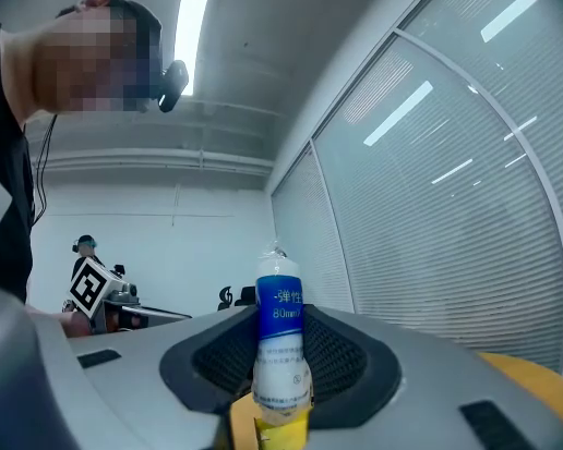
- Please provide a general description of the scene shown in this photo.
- The photo shows an indoor room seen from a low angle, with a gripper in the foreground holding an item with printed labelling. A person wearing a dark top and headgear is close by on the left, and another person is visible in the background. Large glass panels with horizontal stripes run along the right side, and bright lights are mounted overhead.
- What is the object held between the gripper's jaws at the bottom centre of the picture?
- A blue-and-white cylindrical package
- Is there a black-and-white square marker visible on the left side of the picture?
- Yes, a black-and-white square marker is visible on the left side.
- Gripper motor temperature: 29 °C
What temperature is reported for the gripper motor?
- The reported gripper motor temperature is 29 °C.
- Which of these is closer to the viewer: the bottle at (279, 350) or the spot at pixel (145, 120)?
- Looks like the bottle at (279, 350).
